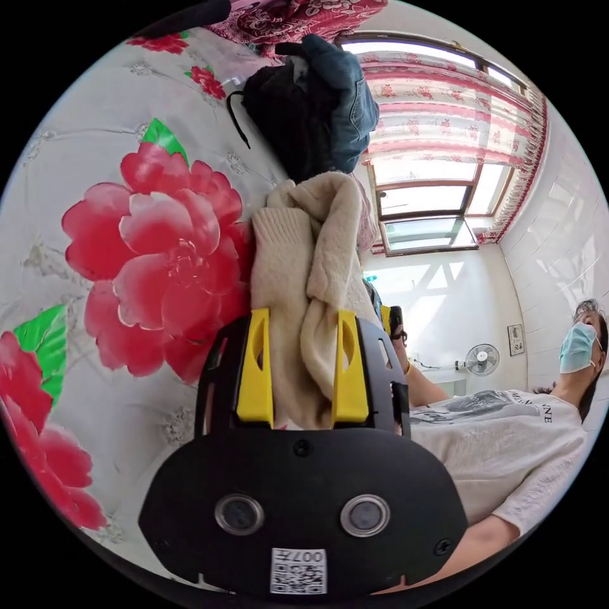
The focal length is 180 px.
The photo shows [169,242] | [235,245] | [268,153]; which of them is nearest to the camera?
[169,242]

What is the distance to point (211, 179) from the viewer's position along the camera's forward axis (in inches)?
5.68

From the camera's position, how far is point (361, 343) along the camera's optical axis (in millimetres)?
91

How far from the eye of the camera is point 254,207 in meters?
0.22

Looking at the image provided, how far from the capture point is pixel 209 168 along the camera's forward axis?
0.457ft

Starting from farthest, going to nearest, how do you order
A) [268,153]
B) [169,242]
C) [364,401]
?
[268,153]
[169,242]
[364,401]

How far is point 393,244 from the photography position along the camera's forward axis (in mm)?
2716

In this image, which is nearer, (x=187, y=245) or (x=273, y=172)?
(x=187, y=245)

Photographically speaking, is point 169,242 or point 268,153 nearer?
point 169,242

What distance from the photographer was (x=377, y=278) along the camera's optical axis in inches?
108.94

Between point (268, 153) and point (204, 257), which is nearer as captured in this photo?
point (204, 257)

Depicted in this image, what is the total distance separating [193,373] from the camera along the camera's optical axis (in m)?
0.12

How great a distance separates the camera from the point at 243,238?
0.637ft

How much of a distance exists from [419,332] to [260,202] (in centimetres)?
277.6

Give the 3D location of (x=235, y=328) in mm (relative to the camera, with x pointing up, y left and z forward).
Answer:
(-11, 41, 98)

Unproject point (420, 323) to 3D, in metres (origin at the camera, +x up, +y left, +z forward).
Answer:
(-0.215, -1.726, 2.343)

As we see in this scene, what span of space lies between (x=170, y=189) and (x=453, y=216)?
3558mm

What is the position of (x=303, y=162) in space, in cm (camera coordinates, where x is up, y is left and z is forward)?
(32.1, 0.5, 30.9)

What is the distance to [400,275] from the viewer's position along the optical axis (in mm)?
2632

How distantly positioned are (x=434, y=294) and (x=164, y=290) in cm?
308.2

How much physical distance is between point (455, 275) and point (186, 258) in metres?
3.31

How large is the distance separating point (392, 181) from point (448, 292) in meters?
1.84

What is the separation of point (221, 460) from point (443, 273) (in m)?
3.28
